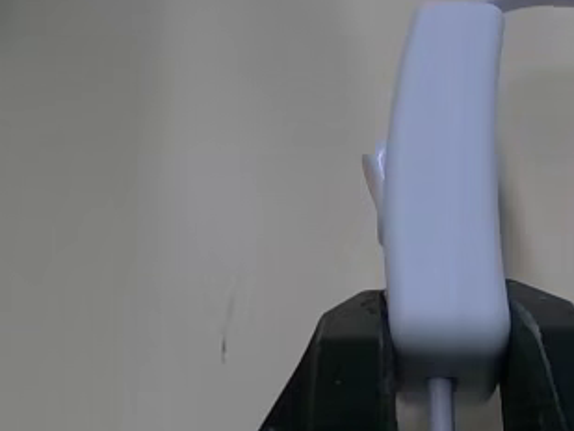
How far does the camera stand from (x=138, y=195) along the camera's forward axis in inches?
5.74

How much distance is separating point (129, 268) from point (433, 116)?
6.6cm

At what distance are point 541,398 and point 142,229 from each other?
3.57 inches

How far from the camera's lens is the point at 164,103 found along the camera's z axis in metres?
0.16

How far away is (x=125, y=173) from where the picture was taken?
14.9 centimetres

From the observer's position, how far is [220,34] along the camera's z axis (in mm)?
171

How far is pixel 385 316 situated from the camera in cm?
8.4

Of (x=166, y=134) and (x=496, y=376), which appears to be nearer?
(x=496, y=376)

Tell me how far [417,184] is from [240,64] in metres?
0.09

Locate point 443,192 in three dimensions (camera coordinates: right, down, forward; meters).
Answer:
(0.019, -0.003, 0.089)

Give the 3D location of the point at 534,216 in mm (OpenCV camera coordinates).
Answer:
(47, 0, 134)

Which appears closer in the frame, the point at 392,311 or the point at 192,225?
the point at 392,311

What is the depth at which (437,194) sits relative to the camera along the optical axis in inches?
3.51

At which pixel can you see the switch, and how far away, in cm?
(444,179), 9.0 cm

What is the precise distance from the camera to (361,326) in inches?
3.16

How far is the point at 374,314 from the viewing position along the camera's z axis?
0.274 feet

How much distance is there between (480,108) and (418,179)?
0.01 meters
